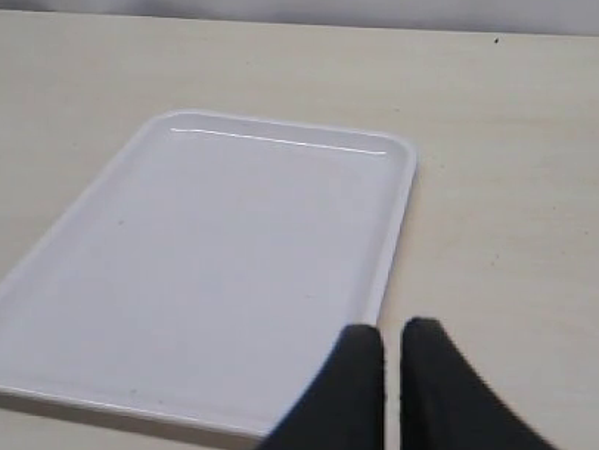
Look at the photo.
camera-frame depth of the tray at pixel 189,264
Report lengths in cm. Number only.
41.1
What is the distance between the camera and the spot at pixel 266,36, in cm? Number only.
65.8
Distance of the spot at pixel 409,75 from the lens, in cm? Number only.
59.7
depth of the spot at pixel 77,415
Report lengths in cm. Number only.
33.3
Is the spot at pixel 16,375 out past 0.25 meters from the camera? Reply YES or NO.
YES
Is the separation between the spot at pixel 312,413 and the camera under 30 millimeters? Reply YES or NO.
NO
